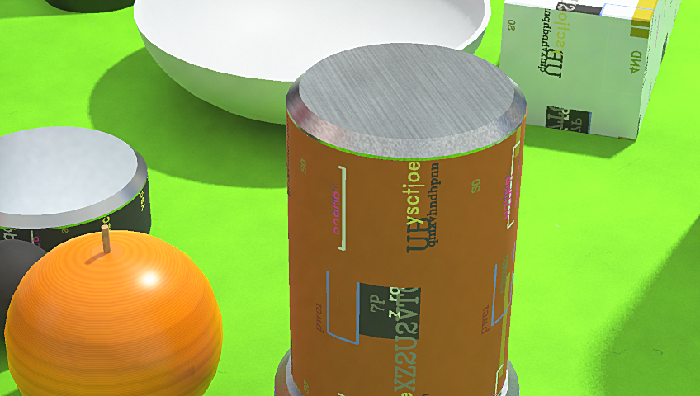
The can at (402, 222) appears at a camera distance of 43cm.
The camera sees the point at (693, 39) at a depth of 83cm.
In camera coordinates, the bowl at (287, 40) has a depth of 81cm.
